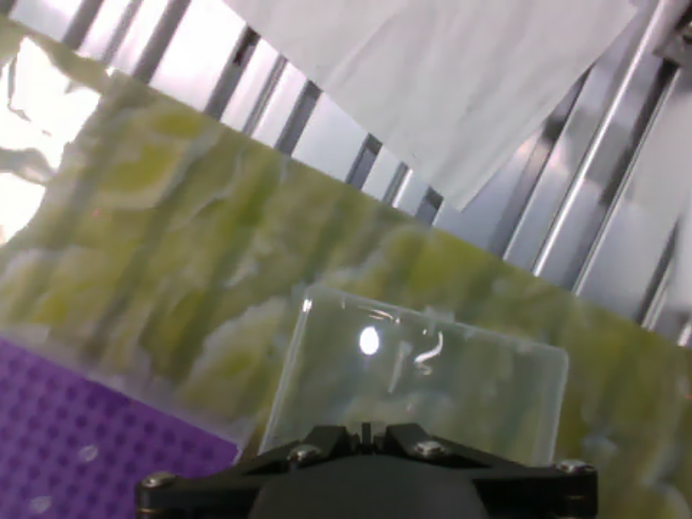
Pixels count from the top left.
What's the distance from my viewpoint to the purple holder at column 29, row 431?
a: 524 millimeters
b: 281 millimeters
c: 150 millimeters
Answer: b
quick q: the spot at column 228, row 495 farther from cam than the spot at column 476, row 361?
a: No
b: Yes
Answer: a
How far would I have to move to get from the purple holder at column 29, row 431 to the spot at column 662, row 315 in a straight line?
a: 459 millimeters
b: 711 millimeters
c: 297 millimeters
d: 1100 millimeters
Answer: c
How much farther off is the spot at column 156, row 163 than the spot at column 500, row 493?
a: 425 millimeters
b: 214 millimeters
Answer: b
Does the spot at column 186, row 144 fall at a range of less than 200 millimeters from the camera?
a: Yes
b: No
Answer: b
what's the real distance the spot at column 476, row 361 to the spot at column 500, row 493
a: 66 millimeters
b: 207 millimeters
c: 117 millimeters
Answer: b
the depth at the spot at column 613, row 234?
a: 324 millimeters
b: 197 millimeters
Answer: a
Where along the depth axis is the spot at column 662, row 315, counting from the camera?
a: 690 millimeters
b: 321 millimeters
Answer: b
